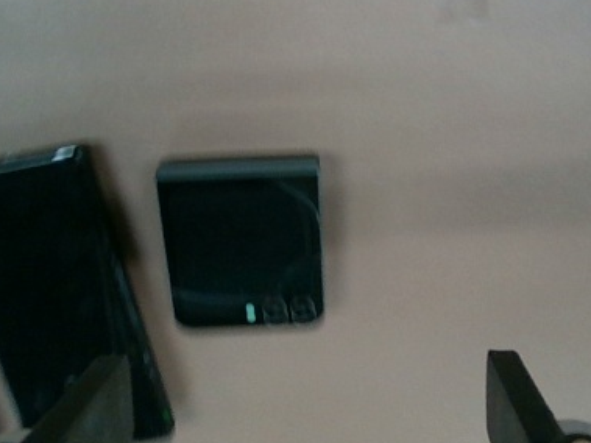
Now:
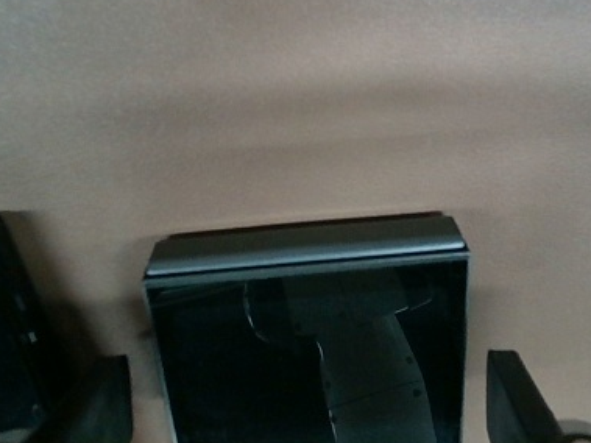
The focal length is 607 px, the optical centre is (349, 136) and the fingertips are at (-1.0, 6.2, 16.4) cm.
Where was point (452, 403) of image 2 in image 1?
[313, 254]
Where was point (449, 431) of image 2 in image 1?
[316, 274]
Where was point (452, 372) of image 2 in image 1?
[315, 236]
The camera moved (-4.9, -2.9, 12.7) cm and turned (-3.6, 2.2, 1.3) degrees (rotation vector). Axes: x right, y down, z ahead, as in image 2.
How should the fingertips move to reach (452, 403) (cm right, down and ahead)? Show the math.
In image 1: (313, 254)
Lens distortion: small
Corrected for the turn = (313, 254) rotated by (3.6, -2.2, -1.3) degrees = (292, 216)
Shift in y = 216 - 403 = -187 px
Pixels from centre = 216 - 136 = 80 px
Depth = (focal length * move down - pixels from centre * move ahead) / shift = (607 * (-2.9) - 80 * 12.7) / (-187) = (-1760.3 - 1016) / (-187) = -2776.3 / (-187) = 14.8 cm
Right of the camera = (x - centre x) * depth / focal length = (452 - 349) * 14.8 / 607 = 2.5 cm
Down from the camera = (y - centre y) * depth / focal length = (403 - 136) * 14.8 / 607 = 6.5 cm
From the fingertips = (right, down, depth) - fingertips = (2.5, 6.5, 14.8) - (-1.0, 6.2, 16.4) = (3.5, 0.3, -1.6) cm
Is that point where the fingertips would close? maybe
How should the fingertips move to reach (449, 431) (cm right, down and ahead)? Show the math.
In image 1: (316, 274)
Lens distortion: small
Corrected for the turn = (316, 274) rotated by (3.6, -2.2, -1.3) degrees = (296, 236)
Shift in y = 236 - 431 = -195 px
Pixels from centre = 236 - 136 = 100 px
Depth = (focal length * move down - pixels from centre * move ahead) / shift = (607 * (-2.9) - 100 * 12.7) / (-195) = (-1760.3 - 1270) / (-195) = -3030.3 / (-195) = 15.5 cm
Right of the camera = (x - centre x) * depth / focal length = (449 - 349) * 15.5 / 607 = 2.6 cm
Down from the camera = (y - centre y) * depth / focal length = (431 - 136) * 15.5 / 607 = 7.5 cm
From the fingertips = (right, down, depth) - fingertips = (2.6, 7.5, 15.5) - (-1.0, 6.2, 16.4) = (3.6, 1.3, -0.9) cm
Is that point where the fingertips would close? maybe
